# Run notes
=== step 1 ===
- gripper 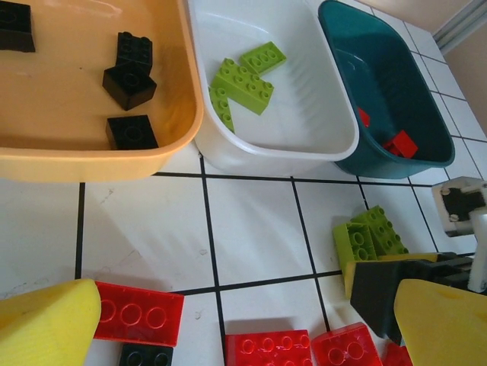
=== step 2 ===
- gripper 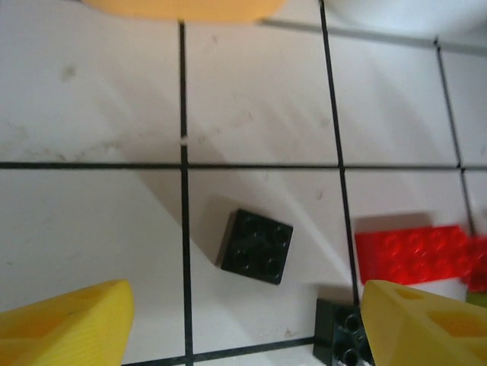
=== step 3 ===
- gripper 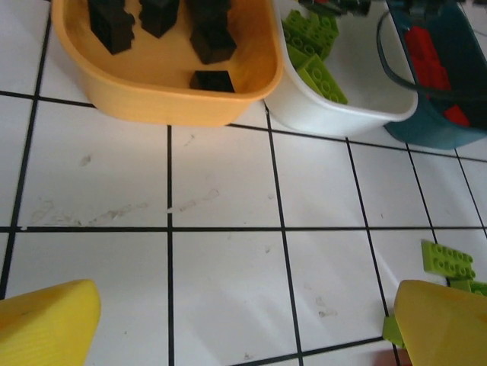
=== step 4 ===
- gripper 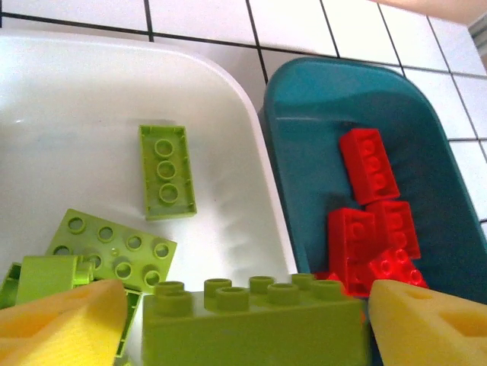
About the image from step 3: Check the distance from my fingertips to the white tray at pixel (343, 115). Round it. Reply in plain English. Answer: The Euclidean distance from the gripper fingertips to the white tray at pixel (343, 115) is 0.22 meters.
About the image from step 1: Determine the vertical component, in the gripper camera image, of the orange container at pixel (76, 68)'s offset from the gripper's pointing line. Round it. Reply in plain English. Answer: Relative to where the jaws point in the wrist view, the orange container at pixel (76, 68) is 0.05 meters up.
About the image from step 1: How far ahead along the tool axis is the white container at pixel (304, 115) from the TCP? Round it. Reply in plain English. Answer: Only counting the approach direction, the white container at pixel (304, 115) is forward of the fingertip plane by 0.29 meters.
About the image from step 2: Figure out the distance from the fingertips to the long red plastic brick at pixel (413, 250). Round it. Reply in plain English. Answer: Measured at the fingertips, my distance to the long red plastic brick at pixel (413, 250) is 0.12 meters.
